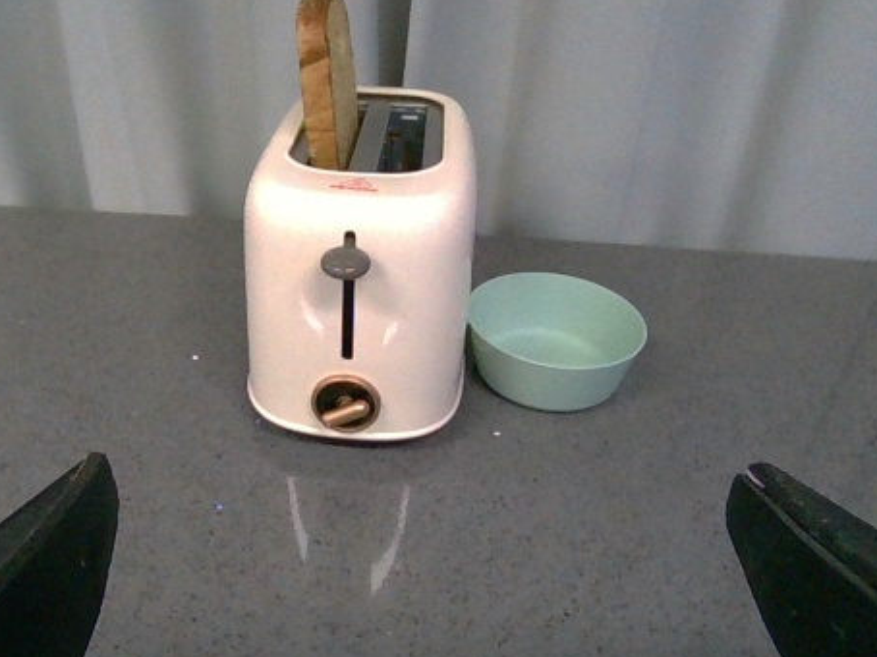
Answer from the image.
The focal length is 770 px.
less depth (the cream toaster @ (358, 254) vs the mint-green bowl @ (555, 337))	cream toaster
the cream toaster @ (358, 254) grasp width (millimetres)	120
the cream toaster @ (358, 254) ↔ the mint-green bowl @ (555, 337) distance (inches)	9.8
